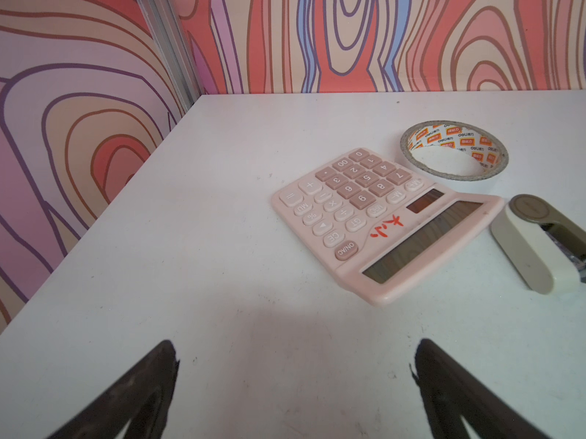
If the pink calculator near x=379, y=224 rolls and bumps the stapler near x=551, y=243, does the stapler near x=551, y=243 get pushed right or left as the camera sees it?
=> Right.
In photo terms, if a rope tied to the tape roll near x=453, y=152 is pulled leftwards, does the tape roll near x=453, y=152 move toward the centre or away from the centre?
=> Toward the centre.
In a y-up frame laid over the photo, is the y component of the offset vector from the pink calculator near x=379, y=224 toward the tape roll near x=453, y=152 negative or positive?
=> Positive.
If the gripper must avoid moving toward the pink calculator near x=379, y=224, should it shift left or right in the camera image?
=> Left.
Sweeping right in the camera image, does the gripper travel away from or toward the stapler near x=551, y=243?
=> Toward.
